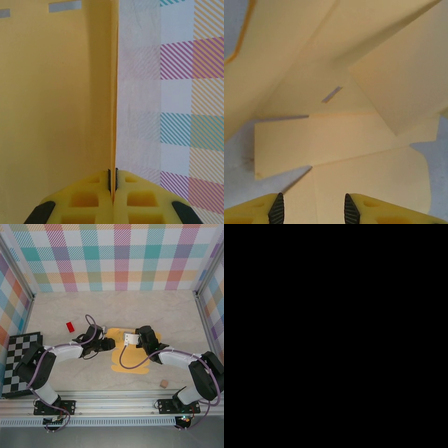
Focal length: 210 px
the paper box at <347, 136> forward offset from the jaw tips along the approach axis: 9 cm
the paper box at <347, 136> left-right offset relative to the gripper: Right by 3 cm
